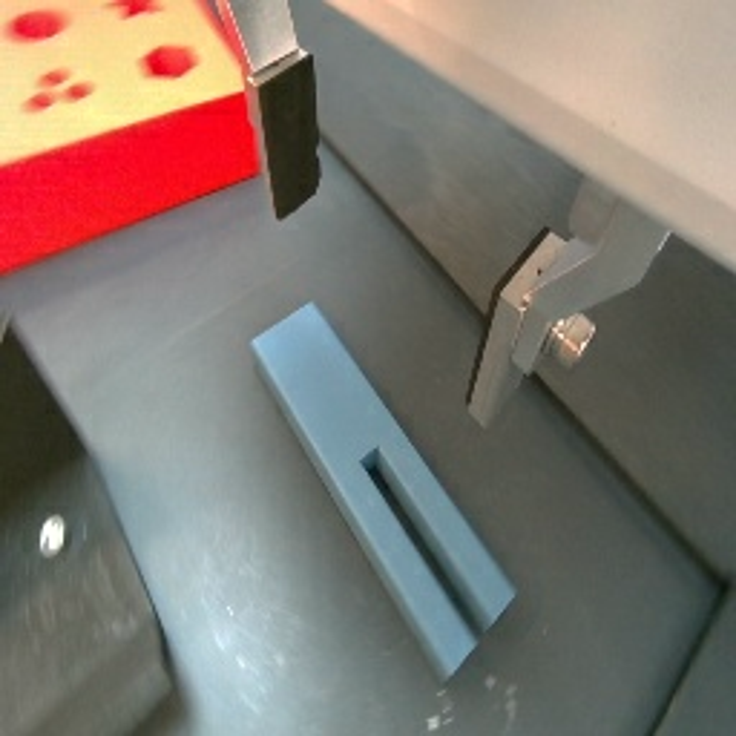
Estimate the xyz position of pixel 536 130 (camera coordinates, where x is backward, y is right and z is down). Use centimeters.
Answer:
(-6.8, 2.7, -2.7)

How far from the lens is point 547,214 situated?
0.247 metres

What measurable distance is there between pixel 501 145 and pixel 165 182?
0.210 meters

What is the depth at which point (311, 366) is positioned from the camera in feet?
0.757

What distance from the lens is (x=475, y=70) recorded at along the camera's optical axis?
0.237ft

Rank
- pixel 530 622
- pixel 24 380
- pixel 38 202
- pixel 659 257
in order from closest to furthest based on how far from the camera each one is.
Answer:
pixel 24 380
pixel 530 622
pixel 659 257
pixel 38 202

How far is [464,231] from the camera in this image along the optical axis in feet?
0.900

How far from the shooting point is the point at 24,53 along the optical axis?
0.281 m

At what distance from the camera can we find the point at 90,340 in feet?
0.809

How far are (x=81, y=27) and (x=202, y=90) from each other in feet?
0.339

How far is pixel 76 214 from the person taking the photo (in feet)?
0.875

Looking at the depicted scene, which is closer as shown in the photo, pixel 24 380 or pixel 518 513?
pixel 24 380

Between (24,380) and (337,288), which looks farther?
(337,288)

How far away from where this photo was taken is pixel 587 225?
9.0 cm

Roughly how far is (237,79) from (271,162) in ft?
0.558

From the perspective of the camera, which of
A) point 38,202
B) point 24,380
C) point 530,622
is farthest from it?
point 38,202

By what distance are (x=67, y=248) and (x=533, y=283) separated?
283mm

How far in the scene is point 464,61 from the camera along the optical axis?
0.073 meters

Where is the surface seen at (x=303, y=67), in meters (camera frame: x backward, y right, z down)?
(-0.138, -0.017, -0.070)

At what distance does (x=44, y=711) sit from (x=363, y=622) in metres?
0.120

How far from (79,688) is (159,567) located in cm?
4.2

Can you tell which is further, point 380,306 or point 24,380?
point 380,306

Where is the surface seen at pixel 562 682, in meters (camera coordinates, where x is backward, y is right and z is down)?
(-0.186, 0.085, 0.099)
